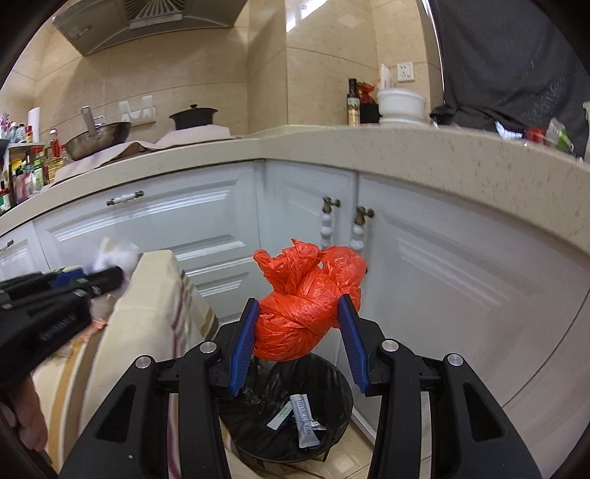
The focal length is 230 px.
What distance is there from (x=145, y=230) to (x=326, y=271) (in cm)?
61.1

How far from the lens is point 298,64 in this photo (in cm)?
60.3

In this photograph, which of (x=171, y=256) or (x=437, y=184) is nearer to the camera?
(x=437, y=184)

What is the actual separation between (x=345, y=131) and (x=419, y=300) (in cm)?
24.4

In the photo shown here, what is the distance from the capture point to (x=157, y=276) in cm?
34.6

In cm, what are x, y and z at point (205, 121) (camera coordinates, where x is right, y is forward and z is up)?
(-35.4, 71.6, 48.5)

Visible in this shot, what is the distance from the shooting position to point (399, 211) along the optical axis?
0.869ft

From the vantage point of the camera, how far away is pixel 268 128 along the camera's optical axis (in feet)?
2.723

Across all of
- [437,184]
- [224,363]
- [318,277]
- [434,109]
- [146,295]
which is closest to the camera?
[224,363]

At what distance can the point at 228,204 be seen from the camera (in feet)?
2.110

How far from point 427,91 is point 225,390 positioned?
37.90 inches

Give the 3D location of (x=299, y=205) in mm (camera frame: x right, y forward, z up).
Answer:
(4, 508, 96)

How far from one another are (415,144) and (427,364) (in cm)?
20.1

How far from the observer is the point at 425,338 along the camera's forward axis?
0.257m

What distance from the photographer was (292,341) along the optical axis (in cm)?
11.0

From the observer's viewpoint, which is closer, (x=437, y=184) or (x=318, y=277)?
(x=318, y=277)

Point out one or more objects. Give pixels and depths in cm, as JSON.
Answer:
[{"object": "grey sachet", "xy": [305, 420], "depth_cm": 37.2}, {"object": "small white wrapper", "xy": [280, 418], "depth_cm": 38.0}, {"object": "knotted orange plastic bag", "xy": [305, 299], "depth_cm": 12.3}]

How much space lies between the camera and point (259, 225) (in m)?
0.720
